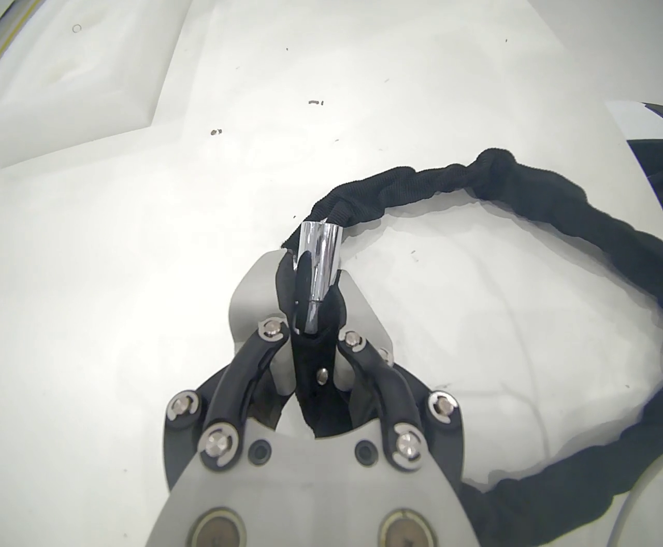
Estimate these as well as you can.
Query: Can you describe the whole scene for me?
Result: A metal and black gripper reaches over a white surface and holds a shiny silver piece between its jaws. A black, fabric-covered cord or chain curves around to the right in a loop. The white surface has a few small dark marks, and a pale raised shape is in the upper left.
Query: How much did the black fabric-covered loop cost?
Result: I can't tell its price from a photo.
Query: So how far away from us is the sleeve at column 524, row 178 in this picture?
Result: about 119 millimetres
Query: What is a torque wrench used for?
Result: A torque wrench is used to tighten a bolt or nut to a specific torque.
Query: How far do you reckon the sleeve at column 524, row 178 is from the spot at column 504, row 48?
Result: about 148 millimetres
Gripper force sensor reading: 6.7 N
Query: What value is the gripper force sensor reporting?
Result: The gripper force sensor reads 6.7 N.
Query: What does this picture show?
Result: It shows a robotic gripper holding the shiny metal part of a black, fabric-covered loop above a white surface.
